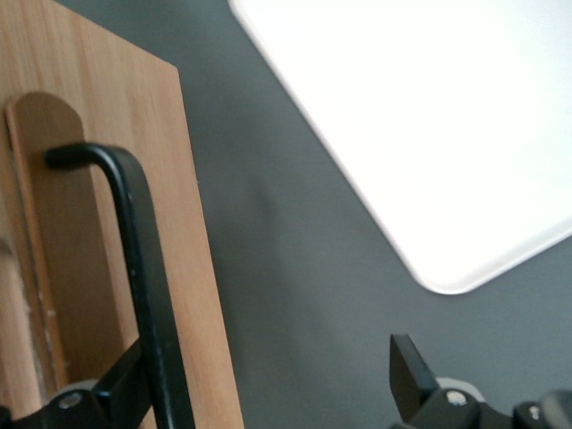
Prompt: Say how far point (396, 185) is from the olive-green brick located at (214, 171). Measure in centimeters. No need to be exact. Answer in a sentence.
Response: I can't find the olive-green brick in this picture.

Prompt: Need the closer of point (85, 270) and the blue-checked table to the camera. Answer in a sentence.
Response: I'd need a view that shows the blue-checked table, and this one doesn't.

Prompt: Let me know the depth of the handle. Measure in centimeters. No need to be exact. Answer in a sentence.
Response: The handle sits 12 centimeters from the camera.

